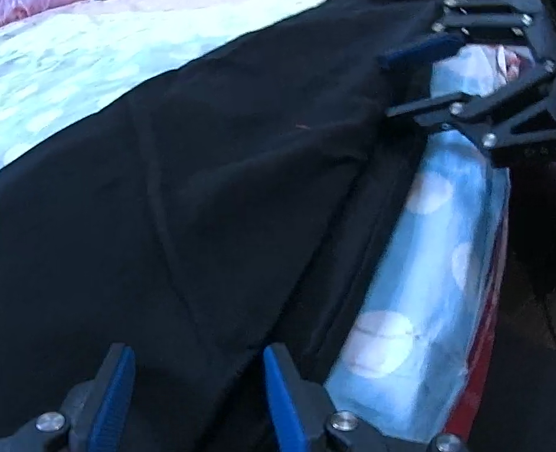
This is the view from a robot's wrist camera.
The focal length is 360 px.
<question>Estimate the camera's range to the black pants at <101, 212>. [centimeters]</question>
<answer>14.7</answer>
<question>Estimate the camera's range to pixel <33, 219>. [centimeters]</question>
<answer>13.7</answer>
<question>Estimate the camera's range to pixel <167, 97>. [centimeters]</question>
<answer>20.6</answer>
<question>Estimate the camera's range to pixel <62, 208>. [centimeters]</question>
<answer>14.4</answer>
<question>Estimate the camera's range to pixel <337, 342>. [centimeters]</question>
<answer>13.1</answer>
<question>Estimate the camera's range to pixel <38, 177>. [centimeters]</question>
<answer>15.1</answer>
